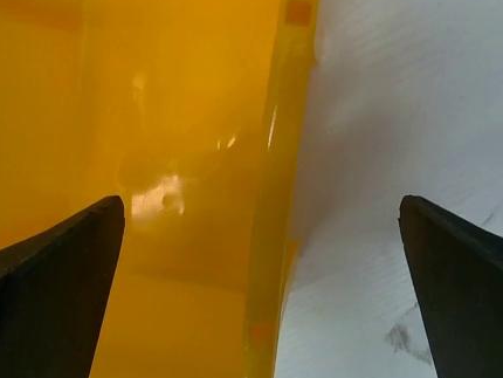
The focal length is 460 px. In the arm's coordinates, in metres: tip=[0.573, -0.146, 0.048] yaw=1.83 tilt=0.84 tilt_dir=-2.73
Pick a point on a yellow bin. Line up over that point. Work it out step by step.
Yellow bin: at (115, 25)
Spot straight below the gripper: (264, 196)
Gap right in the picture ≈ -0.073 m
Gap up in the picture ≈ 0.066 m
Picture right, in the arm's axes = (cos(yaw), sin(yaw)) = (cos(1.83), sin(1.83)) = (-0.256, 0.967)
Picture up, in the arm's axes = (-sin(yaw), cos(yaw)) = (-0.967, -0.256)
Move = gap right × picture right + gap up × picture up = -0.073 × (-0.256, 0.967) + 0.066 × (-0.967, -0.256) = (-0.045, -0.087) m
Goal = tip + move = (0.573, -0.146) + (-0.045, -0.087) = (0.528, -0.233) m
Length of the move = √((-0.045)² + (-0.087)²) = 0.098 m
Lined up already (within 0.02 m)? 0.098 ≥ 0.02, so no
